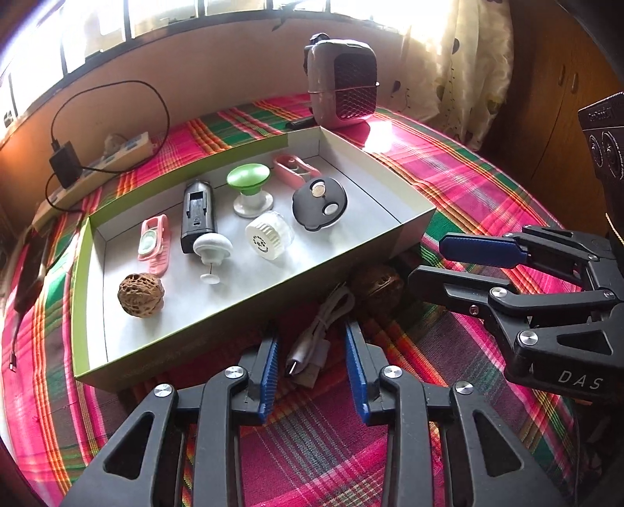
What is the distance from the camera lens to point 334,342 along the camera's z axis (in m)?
0.125

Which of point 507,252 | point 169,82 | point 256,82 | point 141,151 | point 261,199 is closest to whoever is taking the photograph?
point 507,252

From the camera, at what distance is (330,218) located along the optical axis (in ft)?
0.520

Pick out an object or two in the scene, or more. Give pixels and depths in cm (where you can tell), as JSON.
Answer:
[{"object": "white cable", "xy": [318, 335]}, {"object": "walnut", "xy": [141, 295], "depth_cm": 11.0}]

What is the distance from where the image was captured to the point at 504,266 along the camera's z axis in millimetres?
113

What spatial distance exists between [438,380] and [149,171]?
362mm

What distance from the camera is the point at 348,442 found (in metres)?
0.093

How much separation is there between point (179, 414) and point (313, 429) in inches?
2.56

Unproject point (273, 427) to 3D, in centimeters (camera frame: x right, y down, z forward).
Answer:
(-1.9, 7.9, 9.7)

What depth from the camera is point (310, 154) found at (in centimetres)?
23.2

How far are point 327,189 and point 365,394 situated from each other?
0.138 m

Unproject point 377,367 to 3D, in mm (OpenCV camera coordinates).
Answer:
(25, 39, 83)

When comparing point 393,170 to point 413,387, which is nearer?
point 413,387

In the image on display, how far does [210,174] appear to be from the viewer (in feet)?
0.621

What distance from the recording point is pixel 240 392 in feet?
0.238

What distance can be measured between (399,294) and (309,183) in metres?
0.106

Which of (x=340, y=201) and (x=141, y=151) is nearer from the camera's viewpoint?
(x=340, y=201)

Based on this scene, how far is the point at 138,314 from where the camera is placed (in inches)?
4.43
